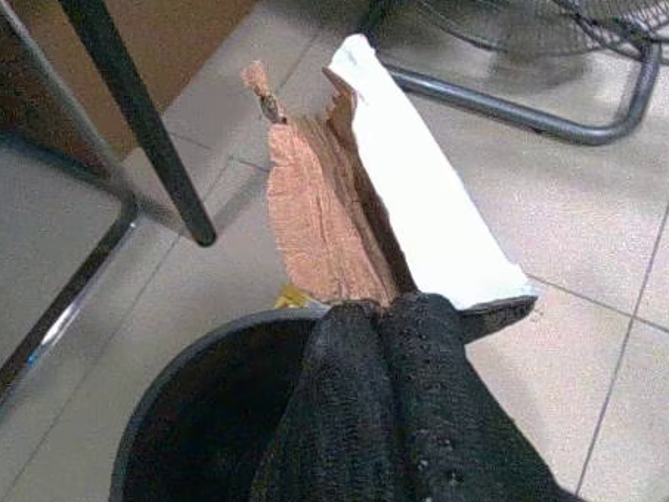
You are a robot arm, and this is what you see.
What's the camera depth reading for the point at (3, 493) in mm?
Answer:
629 mm
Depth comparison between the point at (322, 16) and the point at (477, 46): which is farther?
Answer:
The point at (322, 16)
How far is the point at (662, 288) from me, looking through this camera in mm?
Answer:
718 mm
